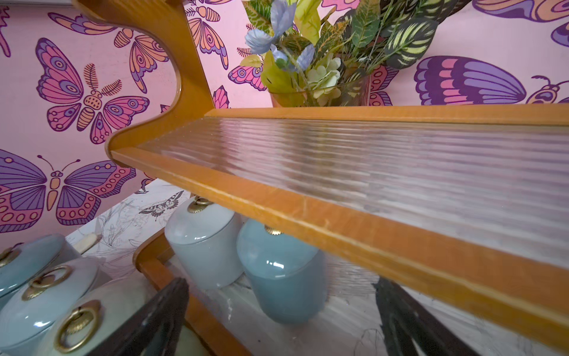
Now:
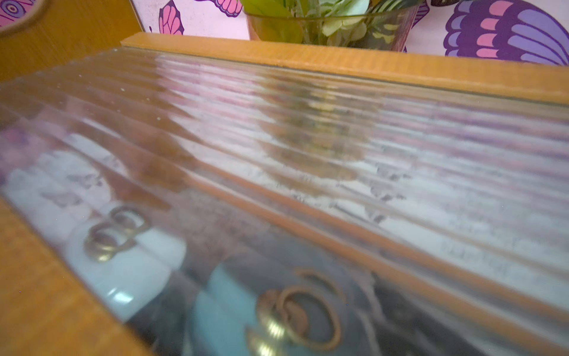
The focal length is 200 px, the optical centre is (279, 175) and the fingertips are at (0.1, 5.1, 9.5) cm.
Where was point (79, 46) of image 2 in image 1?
[186, 118]
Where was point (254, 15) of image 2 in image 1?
[274, 93]
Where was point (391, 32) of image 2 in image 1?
[358, 91]
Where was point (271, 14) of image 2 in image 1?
[284, 91]
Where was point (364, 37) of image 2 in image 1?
[340, 96]
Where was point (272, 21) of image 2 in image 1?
[285, 94]
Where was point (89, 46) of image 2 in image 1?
[190, 118]
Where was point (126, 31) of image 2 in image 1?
[207, 108]
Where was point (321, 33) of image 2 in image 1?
[313, 97]
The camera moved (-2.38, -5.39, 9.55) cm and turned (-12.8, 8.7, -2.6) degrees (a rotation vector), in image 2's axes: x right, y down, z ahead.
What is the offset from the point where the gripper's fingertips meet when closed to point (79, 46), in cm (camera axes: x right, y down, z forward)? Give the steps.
In image 1: (186, 118)
Lens distortion: small
Without the rotation = (186, 118) rotated by (12.8, -8.7, 2.6) degrees = (138, 51)
Shift in x = 138 - 79 = 59 px
Pixels from centre = 138 - 279 = -141 px
Depth = (focal length * move right - pixels from centre * move ahead) / shift = (200 * (-2.38) - (-141) * 9.55) / 59 = (-476 - (-1346.55)) / 59 = 870.55 / 59 = 14.8 cm
Right of the camera: about -14.9 cm
Down from the camera: about -8.9 cm
From the fingertips = (right, down, depth) - fingertips = (-14.9, -8.9, 14.8) - (0.1, 5.1, 9.5) = (-15.0, -14.0, 5.3) cm
Would closing now pinch that exact spot? no
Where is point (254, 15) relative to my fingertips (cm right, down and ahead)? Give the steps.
In image 1: (274, 93)
Lens distortion: small, but non-square pixels can throw off triangulation
Depth: about 18.0 cm
Right of the camera: about -2.3 cm
Down from the camera: about -13.4 cm
From the fingertips = (right, down, depth) - fingertips = (-2.3, -13.4, 18.0) - (0.1, 5.1, 9.5) = (-2.4, -18.5, 8.5) cm
Would closing now pinch that exact spot? no
